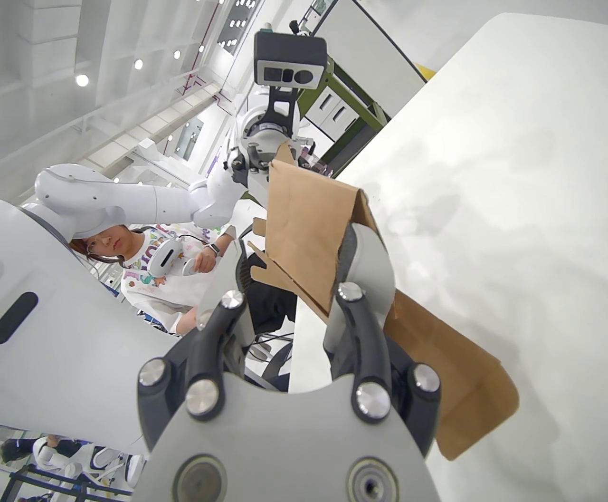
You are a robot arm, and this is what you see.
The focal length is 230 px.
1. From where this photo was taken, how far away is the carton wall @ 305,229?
The carton wall @ 305,229 sits 6 in from the camera.
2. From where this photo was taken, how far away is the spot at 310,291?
The spot at 310,291 sits 6 in from the camera.
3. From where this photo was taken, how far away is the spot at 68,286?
The spot at 68,286 sits 12 in from the camera.
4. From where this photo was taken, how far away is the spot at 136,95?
The spot at 136,95 sits 176 in from the camera.
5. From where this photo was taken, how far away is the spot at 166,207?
The spot at 166,207 sits 19 in from the camera.
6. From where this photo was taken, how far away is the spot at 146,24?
The spot at 146,24 sits 144 in from the camera.
